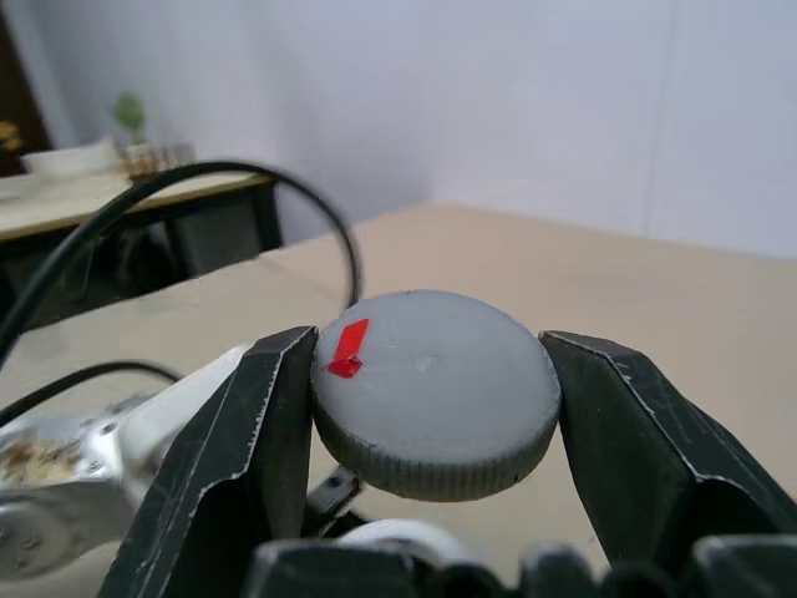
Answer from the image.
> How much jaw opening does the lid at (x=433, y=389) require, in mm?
45 mm.
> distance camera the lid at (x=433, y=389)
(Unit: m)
0.088 m.
